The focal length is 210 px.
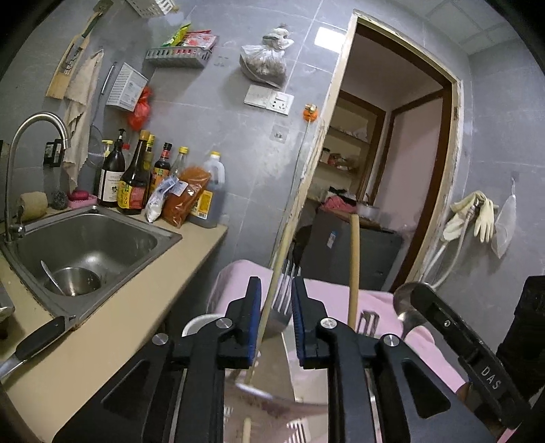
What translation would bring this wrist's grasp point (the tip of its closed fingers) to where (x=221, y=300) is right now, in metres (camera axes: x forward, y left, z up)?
(0.219, 0.092, -0.091)

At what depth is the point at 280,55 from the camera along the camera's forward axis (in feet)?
1.825

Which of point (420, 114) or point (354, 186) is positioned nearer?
point (420, 114)

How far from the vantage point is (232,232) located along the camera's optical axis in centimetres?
78.7

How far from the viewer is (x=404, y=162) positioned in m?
1.432

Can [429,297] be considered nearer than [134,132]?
Yes

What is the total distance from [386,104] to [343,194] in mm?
1170

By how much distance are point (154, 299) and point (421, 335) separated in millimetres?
564

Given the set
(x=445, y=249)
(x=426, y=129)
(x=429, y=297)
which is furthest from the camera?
(x=426, y=129)

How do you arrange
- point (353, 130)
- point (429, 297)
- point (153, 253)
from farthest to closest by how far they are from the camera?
1. point (353, 130)
2. point (153, 253)
3. point (429, 297)

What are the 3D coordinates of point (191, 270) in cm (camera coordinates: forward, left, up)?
(40.2, 16.8, -8.4)

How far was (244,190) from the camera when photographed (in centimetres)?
75.1

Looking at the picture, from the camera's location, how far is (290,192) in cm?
76.3

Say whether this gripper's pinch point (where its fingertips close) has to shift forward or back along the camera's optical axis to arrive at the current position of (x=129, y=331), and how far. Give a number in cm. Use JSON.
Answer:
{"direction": "forward", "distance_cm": 6.6}

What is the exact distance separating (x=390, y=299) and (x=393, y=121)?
198.2cm

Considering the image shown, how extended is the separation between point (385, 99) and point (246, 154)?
2012mm

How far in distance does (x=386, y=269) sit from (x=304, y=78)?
49.49 inches

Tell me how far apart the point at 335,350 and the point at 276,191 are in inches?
28.36

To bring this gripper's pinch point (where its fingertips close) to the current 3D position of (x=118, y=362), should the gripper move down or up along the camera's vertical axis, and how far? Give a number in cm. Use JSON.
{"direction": "down", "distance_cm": 11.0}

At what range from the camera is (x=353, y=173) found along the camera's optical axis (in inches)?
80.47

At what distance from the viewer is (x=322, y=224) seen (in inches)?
58.08

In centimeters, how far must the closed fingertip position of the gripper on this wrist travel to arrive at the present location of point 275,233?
66.8

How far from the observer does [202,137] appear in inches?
27.34

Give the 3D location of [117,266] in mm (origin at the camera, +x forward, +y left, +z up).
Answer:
(485, 464, -109)

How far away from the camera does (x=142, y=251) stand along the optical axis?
0.501 meters

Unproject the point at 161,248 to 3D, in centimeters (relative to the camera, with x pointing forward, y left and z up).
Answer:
(43.8, 26.2, -4.3)

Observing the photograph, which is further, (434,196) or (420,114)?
(420,114)
